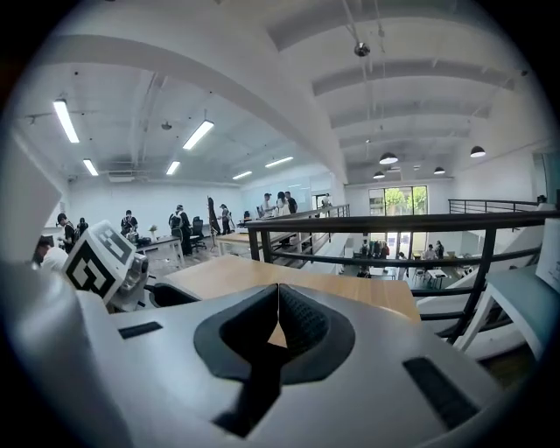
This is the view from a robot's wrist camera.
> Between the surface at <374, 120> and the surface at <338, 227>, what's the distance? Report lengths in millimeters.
about 4514 millimeters
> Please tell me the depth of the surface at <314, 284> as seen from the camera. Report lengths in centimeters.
about 52.4 centimeters
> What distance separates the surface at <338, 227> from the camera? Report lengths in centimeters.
about 63.4 centimeters
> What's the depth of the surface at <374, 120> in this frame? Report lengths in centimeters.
about 285.2 centimeters
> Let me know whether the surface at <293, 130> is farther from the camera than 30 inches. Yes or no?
yes
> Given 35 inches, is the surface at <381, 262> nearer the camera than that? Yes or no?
yes
